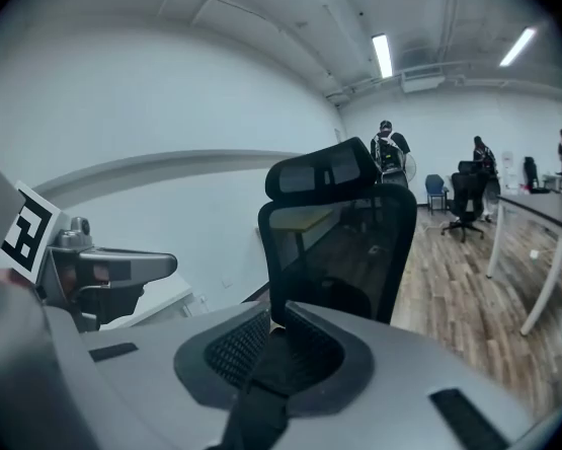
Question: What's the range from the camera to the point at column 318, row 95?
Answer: 266.0 centimeters.

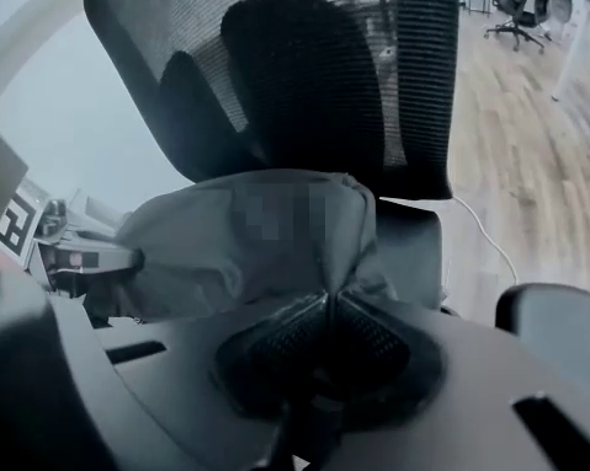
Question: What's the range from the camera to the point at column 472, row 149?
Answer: 55.3 centimeters.

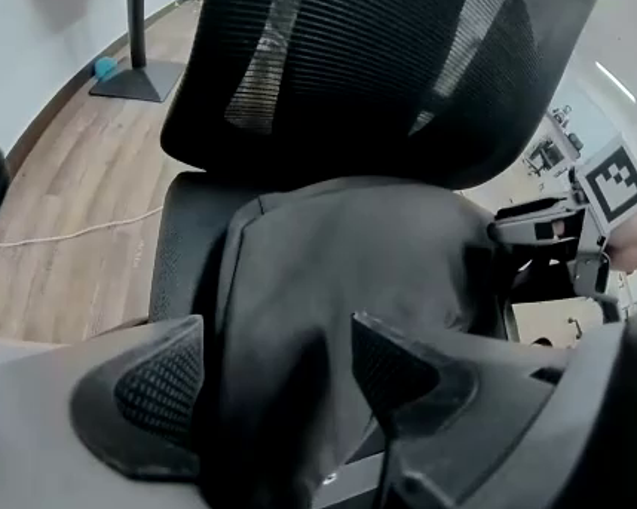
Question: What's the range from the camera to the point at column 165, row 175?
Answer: 61.4 centimeters.

